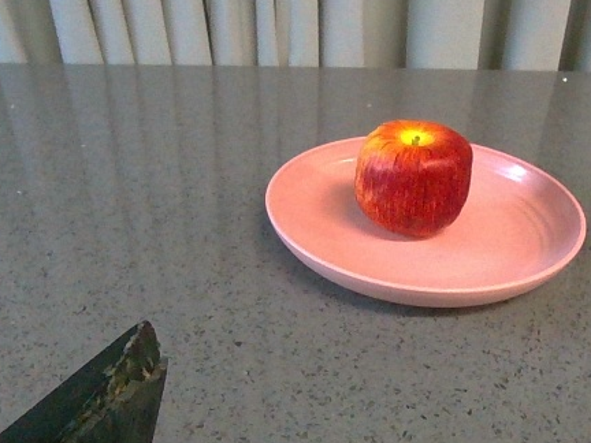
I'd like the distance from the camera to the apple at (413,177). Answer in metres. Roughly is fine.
0.30

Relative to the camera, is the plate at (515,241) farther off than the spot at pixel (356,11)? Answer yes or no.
no

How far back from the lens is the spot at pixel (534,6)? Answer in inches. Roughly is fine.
26

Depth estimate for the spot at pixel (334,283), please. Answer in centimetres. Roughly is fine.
31

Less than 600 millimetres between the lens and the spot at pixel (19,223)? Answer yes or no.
yes

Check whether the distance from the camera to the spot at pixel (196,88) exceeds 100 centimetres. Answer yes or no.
no

